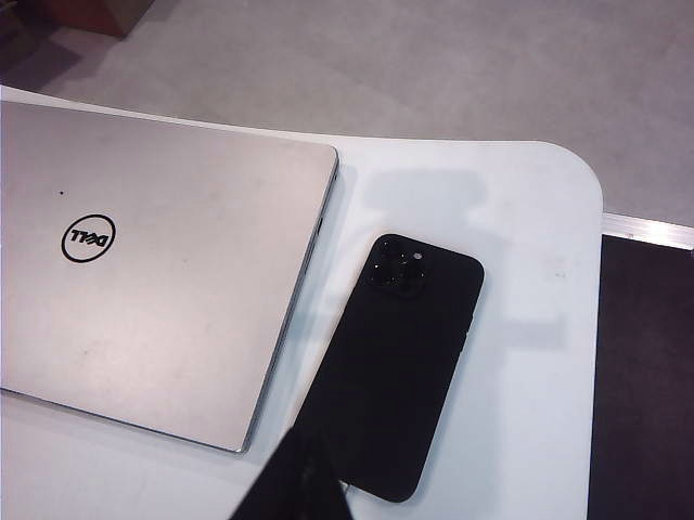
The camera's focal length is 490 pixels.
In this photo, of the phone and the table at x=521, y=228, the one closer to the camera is the phone.
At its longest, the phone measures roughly 16.2 cm.
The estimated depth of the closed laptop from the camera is 34.3 cm.
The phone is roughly 7.9 cm across.
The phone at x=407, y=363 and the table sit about 13.3 cm from each other.
